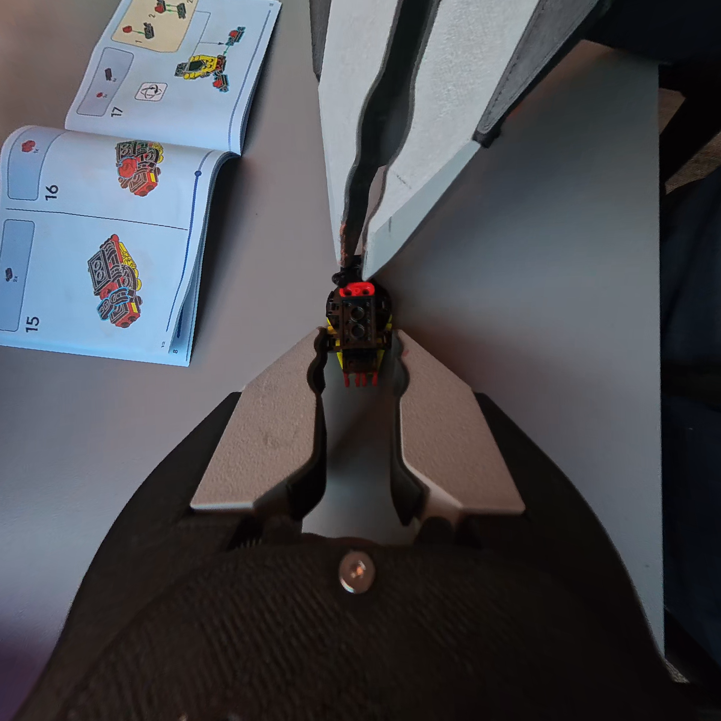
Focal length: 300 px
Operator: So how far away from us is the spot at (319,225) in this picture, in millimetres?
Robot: I'd say 171 mm.
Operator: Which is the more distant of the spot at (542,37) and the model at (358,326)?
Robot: The model at (358,326) is further.
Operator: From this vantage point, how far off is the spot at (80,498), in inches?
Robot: About 5.3 in from the camera.
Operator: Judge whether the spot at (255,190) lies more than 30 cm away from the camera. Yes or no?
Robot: no
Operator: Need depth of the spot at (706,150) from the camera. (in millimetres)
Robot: The depth is 1087 mm.
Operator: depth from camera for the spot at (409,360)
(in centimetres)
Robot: It's roughly 10.8 cm from the lens.
